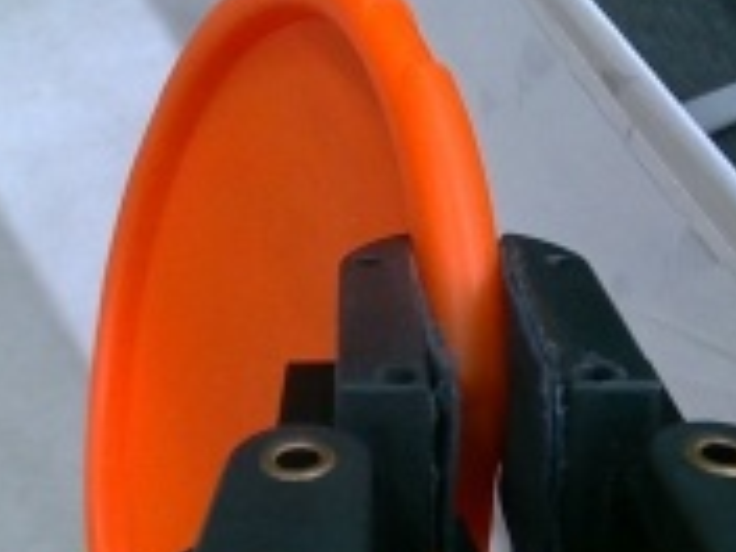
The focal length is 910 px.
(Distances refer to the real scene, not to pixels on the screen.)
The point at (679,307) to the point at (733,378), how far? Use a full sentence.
The estimated distance from the point at (733,378) to the point at (679,307) is 3.4 centimeters.

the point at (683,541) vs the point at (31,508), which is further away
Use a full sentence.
For the point at (683,541) versus the point at (31,508), the deeper object is the point at (31,508).

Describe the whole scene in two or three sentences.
A black two-fingered gripper is closed around the rim of a round, bright orange object that looks like a plate or shallow dish, held on its edge. Behind it is a pale grey-white surface with a raised light-coloured edge. A dark area shows in the top right corner.

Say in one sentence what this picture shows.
A black gripper is pinching the rim of an orange plate-like object above a pale surface.

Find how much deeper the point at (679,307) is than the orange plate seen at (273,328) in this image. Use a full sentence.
Measured from the camera, the point at (679,307) sits behind the orange plate seen at (273,328) by 16.6 centimeters.

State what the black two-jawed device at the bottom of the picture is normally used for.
It is used for grasping and holding objects.

